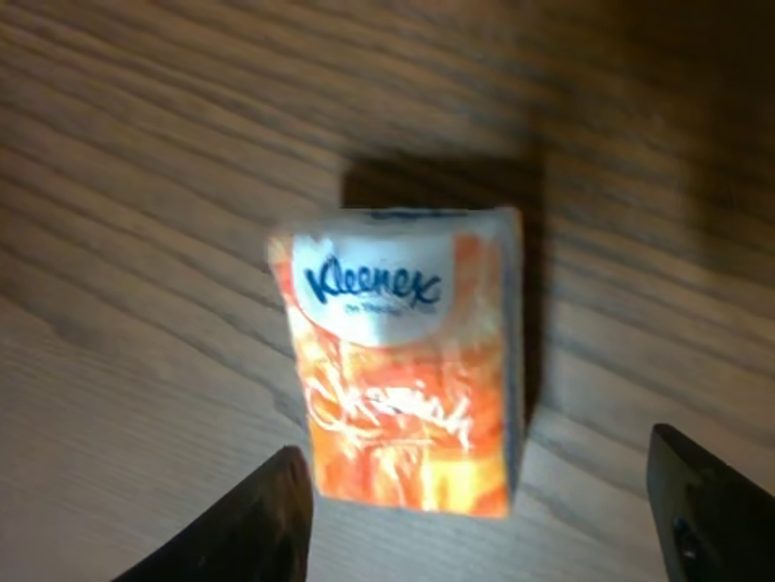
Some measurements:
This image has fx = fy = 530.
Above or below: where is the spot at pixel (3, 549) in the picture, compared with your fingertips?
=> below
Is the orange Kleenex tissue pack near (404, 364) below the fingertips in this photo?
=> no
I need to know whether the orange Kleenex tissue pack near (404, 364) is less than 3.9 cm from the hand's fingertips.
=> yes
